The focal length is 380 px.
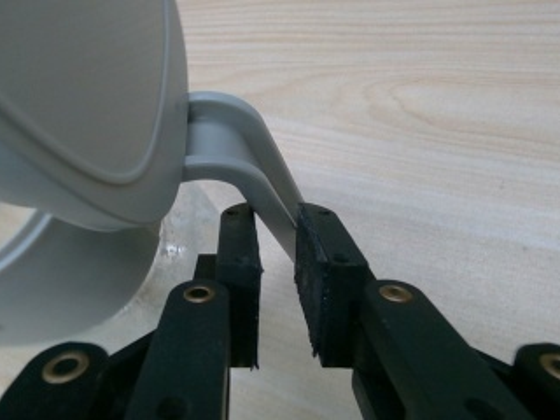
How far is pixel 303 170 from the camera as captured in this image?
0.184m

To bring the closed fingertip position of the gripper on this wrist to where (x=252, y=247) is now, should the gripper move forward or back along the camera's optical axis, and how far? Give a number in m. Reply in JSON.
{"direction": "back", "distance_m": 0.030}

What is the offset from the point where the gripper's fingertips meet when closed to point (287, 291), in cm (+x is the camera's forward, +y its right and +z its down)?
(4.4, 0.5, 2.7)

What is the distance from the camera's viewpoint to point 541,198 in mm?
154

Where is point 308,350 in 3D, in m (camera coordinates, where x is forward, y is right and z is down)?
(0.144, 0.010, 0.053)

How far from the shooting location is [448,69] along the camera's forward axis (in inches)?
7.65

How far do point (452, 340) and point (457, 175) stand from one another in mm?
120

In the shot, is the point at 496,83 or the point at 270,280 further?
the point at 496,83

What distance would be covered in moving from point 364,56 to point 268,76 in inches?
2.11

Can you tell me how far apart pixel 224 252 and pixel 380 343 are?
0.034 meters

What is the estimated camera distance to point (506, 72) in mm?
186

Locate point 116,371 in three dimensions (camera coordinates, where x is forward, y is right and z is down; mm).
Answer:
(59, -26, 26)

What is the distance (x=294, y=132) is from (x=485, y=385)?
0.158 meters

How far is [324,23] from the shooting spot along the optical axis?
0.232 meters

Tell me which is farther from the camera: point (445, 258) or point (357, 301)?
point (445, 258)

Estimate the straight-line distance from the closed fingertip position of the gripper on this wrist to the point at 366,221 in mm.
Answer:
65

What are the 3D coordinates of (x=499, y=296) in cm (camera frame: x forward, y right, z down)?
(14.1, 7.6, 3.0)

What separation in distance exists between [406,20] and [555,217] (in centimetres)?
13.1

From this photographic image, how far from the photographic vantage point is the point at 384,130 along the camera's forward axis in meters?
0.185

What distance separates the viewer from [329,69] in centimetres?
21.2

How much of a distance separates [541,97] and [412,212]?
78mm

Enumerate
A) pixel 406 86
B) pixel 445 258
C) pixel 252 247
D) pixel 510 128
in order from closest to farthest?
1. pixel 252 247
2. pixel 445 258
3. pixel 510 128
4. pixel 406 86

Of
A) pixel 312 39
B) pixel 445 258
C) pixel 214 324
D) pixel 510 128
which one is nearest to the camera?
pixel 214 324

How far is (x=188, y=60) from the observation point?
9.69 inches

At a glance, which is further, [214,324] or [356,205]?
[356,205]

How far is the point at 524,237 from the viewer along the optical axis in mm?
149

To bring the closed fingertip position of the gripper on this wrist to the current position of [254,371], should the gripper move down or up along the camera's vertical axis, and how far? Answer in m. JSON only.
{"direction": "down", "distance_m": 0.055}
